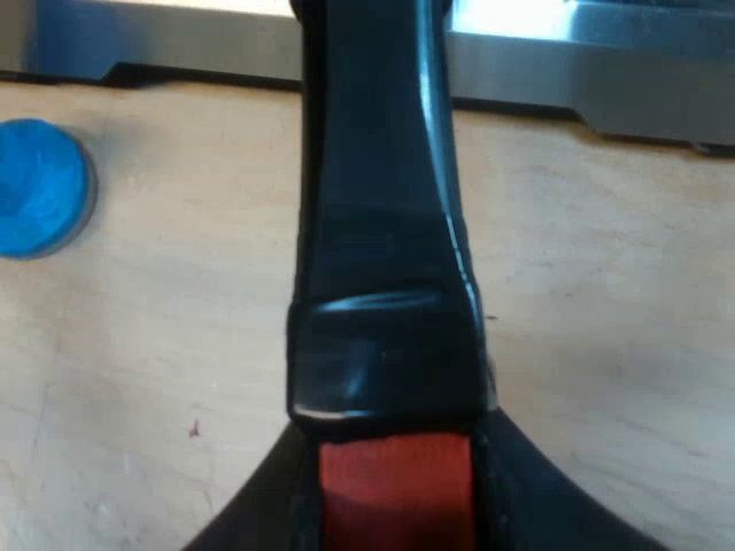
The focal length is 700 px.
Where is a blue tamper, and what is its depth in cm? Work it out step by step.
Location: (39, 188)
Opposite edges: (48, 122), (48, 254)
Size in pixels = 254 − 122 = 132 px
Real size ≈ 4.7 cm
Distance from the camera = focal length × real size ÷ size in pixels = 700 × 4.7 ÷ 132 = 24.9 cm
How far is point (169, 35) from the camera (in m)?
0.223
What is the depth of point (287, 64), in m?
0.226
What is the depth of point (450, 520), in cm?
8.7
